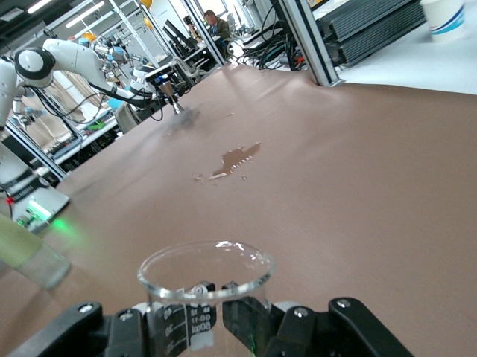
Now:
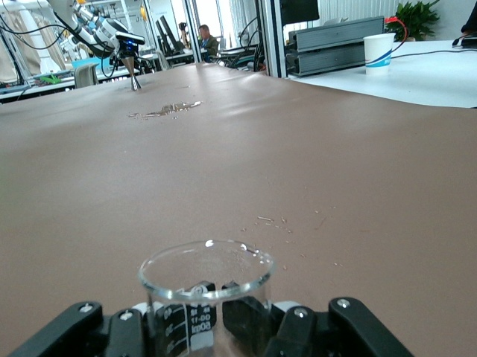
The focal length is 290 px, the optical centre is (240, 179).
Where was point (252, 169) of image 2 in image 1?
[378, 276]
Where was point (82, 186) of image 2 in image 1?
hidden
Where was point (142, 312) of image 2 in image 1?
on the gripper
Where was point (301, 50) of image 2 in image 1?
[343, 39]
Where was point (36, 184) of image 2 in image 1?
hidden
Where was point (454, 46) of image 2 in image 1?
out of view
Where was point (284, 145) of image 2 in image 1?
[397, 220]
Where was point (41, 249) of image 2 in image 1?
out of view
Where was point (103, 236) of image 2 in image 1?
out of view
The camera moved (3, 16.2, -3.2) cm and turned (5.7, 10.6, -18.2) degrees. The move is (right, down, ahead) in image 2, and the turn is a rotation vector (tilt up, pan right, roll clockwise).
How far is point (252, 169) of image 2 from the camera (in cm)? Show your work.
Same point in image 1: (378, 276)
Lens distortion: small
With the camera's turn undone = (378, 276) rotated by (-5.7, -10.6, 18.2) degrees = (282, 332)
Parallax in y = 332 - 169 = 163 px
Pixels from centre = 332 - 179 = 153 px
Depth = (focal length × move down - pixels from centre × move ahead) / parallax = (290 × 16.2 - 153 × (-3.2)) / 163 = (4698 - (-489.6)) / 163 = 5187.6 / 163 = 31.8 cm
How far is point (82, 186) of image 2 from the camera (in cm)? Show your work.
Same point in image 1: hidden, so can't triangulate
Depth by eye ≈ 35.4 cm
